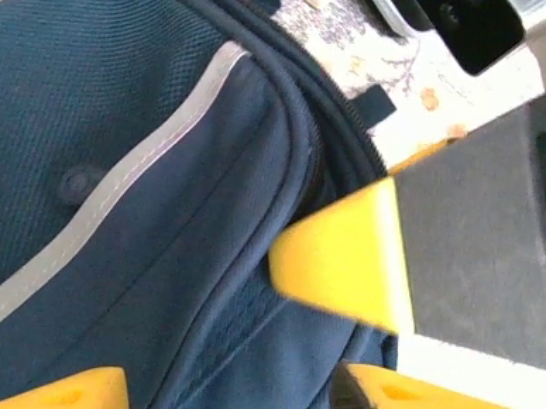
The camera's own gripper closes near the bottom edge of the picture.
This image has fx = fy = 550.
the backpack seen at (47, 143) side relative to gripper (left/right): left
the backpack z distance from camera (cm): 19.2
